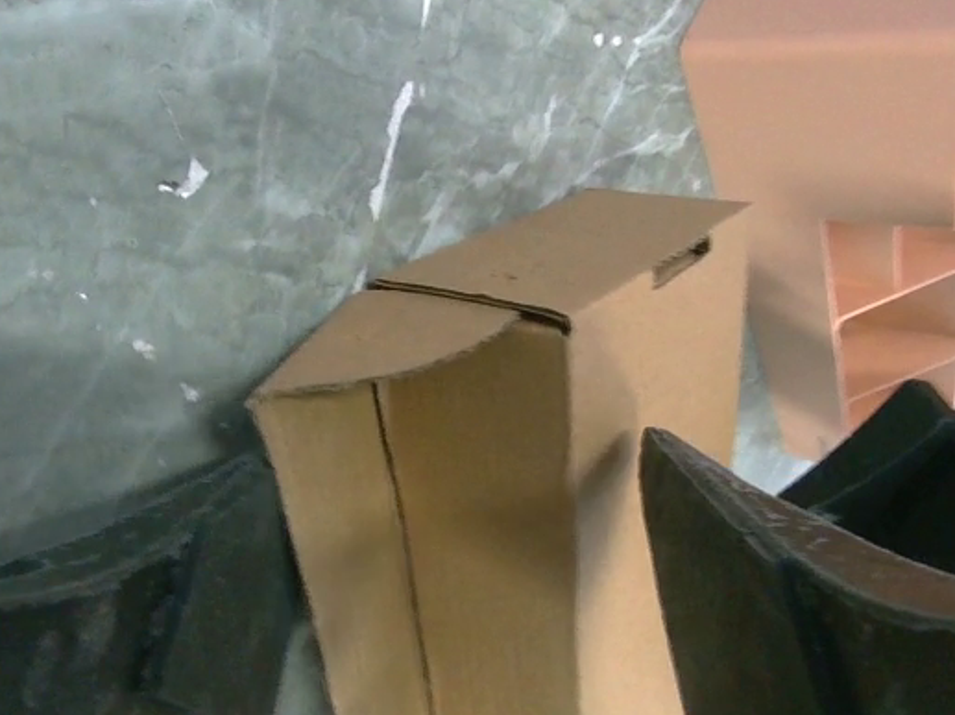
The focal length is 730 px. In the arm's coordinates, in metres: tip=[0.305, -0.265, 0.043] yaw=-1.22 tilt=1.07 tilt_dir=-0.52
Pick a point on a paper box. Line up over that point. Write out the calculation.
Paper box: at (508, 518)
Spot straight below the gripper: (493, 445)
Gap right in the picture ≈ -0.005 m, after correcting for the viewing angle (in raw pixels, the point is right of the landing spot)
Gap up in the picture ≈ -0.013 m
Picture right, in the arm's axes = (cos(yaw), sin(yaw)) = (cos(-1.22), sin(-1.22)) = (0.344, -0.939)
Picture up, in the arm's axes = (-sin(yaw), cos(yaw)) = (0.939, 0.344)
Move = gap right × picture right + gap up × picture up = -0.005 × (0.344, -0.939) + (-0.013) × (0.939, 0.344) = (-0.014, 0.000) m
Goal = tip + move = (0.305, -0.265) + (-0.014, 0.000) = (0.291, -0.265) m
Length of the move = √((-0.014)² + 0.000²) = 0.014 m
Lined up already (within 0.02 m)? 0.014 < 0.02, so yes
